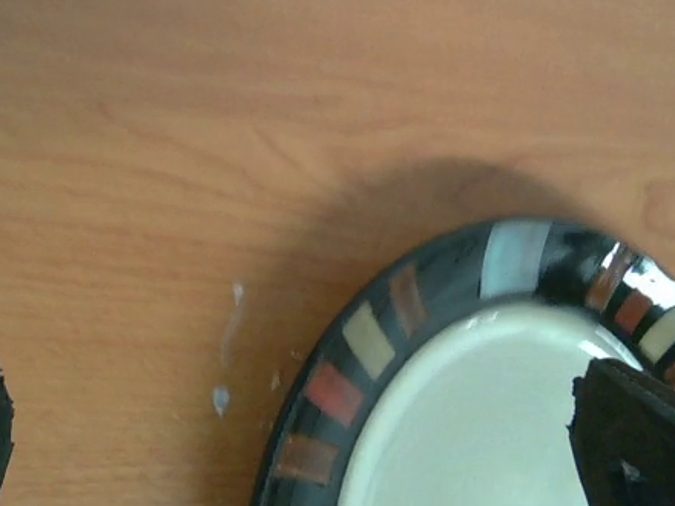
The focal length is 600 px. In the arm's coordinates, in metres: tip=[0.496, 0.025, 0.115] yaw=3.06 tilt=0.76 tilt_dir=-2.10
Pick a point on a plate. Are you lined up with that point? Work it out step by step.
Plate: at (428, 410)
Going straight down, the gripper lands at: (167, 363)
Gap right in the picture ≈ 0.089 m
Gap up in the picture ≈ -0.017 m
Picture right, in the arm's axes = (cos(yaw), sin(yaw)) = (cos(3.06), sin(3.06)) = (-0.997, 0.082)
Picture up, in the arm's axes = (-sin(yaw), cos(yaw)) = (-0.082, -0.997)
Move = gap right × picture right + gap up × picture up = 0.089 × (-0.997, 0.082) + (-0.017) × (-0.082, -0.997) = (-0.087, 0.024) m
Target = tip + move = (0.496, 0.025) + (-0.087, 0.024) = (0.409, 0.049) m
Distance to move = √((-0.087)² + 0.024²) = 0.090 m
Lined up (within 0.02 m)? 0.090 ≥ 0.02, so no
